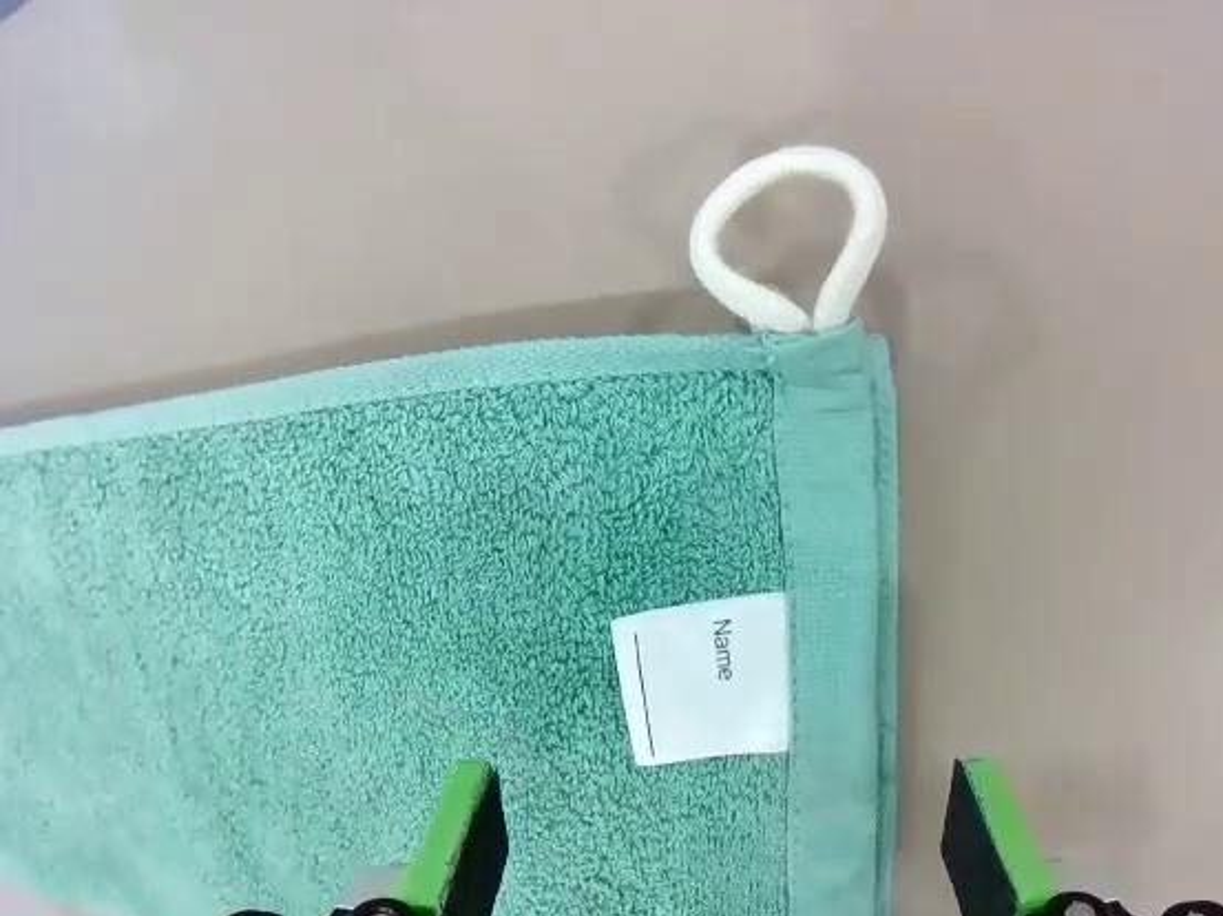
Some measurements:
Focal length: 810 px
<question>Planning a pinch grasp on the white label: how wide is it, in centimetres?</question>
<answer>About 3.2 centimeters across.</answer>
